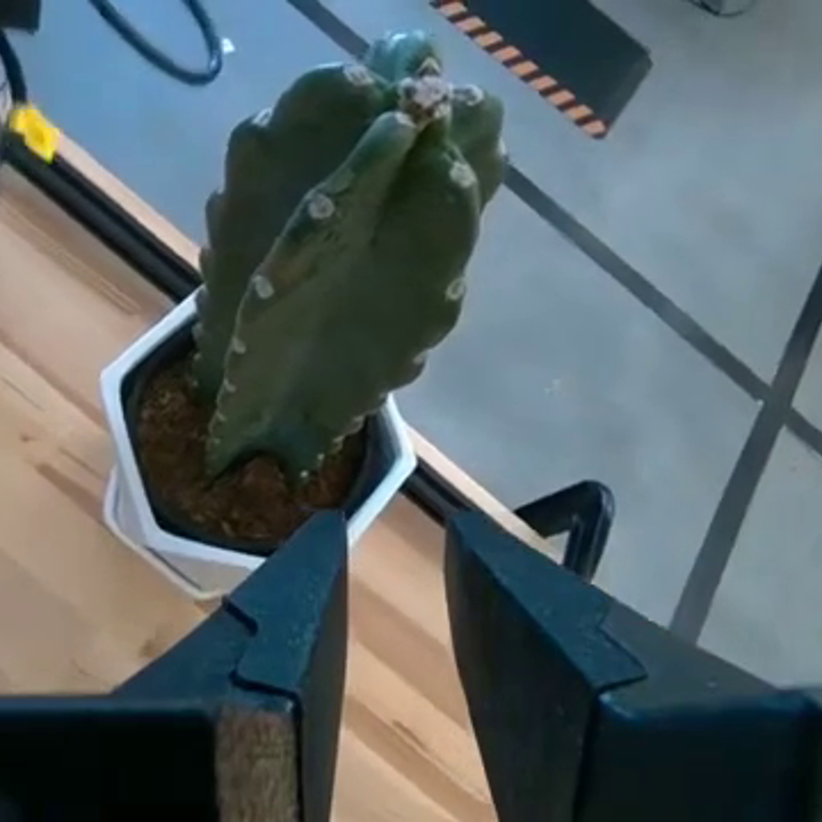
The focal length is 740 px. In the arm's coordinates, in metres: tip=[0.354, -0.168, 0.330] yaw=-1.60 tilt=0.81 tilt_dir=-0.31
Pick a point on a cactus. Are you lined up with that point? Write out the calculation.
Cactus: pixel (368, 163)
Spot straight below the gripper: (182, 682)
Gap right in the picture ≈ -0.004 m
Gap up in the picture ≈ 0.069 m
Picture right, in the arm's axes = (cos(yaw), sin(yaw)) = (cos(-1.60), sin(-1.60)) = (-0.029, -1.000)
Picture up, in the arm's axes = (-sin(yaw), cos(yaw)) = (1.000, -0.029)
Move = gap right × picture right + gap up × picture up = -0.004 × (-0.029, -1.000) + 0.069 × (1.000, -0.029) = (0.069, 0.002) m
New position = tip + move = (0.354, -0.168) + (0.069, 0.002) = (0.423, -0.166) m
Length of the move = √(0.069² + 0.002²) = 0.069 m
Lined up (within 0.02 m)? 0.069 ≥ 0.02, so no
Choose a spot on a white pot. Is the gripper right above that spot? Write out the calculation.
White pot: pixel (220, 571)
Spot straight below the gripper: (182, 682)
Gap right in the picture ≈ 0.001 m
Gap up in the picture ≈ 0.037 m
Picture right, in the arm's axes = (cos(yaw), sin(yaw)) = (cos(-1.60), sin(-1.60)) = (-0.029, -1.000)
Picture up, in the arm's axes = (-sin(yaw), cos(yaw)) = (1.000, -0.029)
Move = gap right × picture right + gap up × picture up = 0.001 × (-0.029, -1.000) + 0.037 × (1.000, -0.029) = (0.037, -0.002) m
New position = tip + move = (0.354, -0.168) + (0.037, -0.002) = (0.391, -0.170) m
Length of the move = √(0.037² + (-0.002)²) = 0.037 m
Lined up (within 0.02 m)? 0.037 ≥ 0.02, so no
